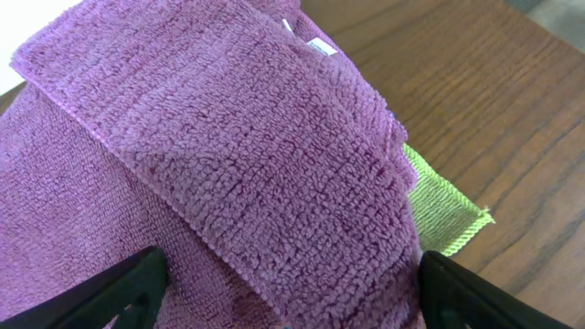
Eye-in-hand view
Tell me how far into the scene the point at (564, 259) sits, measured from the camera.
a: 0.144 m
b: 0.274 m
a: 0.144 m
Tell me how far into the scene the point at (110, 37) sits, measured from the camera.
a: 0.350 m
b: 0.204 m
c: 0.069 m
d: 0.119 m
d: 0.119 m
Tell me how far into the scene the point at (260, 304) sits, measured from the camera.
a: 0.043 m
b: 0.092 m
b: 0.092 m
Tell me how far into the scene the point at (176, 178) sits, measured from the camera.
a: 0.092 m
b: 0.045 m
a: 0.092 m
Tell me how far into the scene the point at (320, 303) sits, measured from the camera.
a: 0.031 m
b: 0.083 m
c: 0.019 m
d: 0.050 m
b: 0.083 m
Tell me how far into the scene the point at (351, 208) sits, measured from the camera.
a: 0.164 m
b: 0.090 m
b: 0.090 m
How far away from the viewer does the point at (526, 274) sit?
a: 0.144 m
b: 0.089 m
a: 0.144 m
